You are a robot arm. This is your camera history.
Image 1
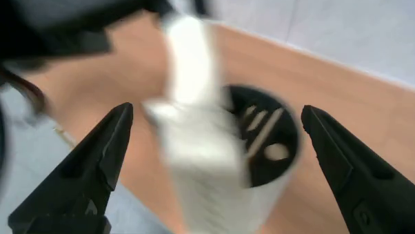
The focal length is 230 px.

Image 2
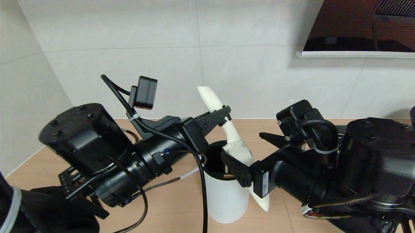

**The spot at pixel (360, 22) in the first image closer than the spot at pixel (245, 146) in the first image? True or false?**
false

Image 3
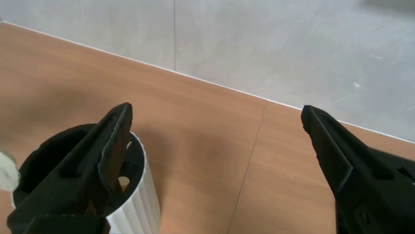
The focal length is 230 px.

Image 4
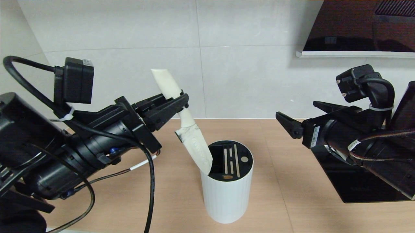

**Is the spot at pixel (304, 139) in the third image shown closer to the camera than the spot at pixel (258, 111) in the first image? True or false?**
false

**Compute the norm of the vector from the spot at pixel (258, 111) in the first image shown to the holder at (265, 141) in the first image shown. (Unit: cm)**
about 4.3 centimetres

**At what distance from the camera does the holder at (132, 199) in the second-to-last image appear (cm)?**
about 24.0 centimetres

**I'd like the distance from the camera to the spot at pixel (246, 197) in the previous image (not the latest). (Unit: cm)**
about 45.8 centimetres

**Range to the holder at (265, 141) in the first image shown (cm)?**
about 23.9 centimetres

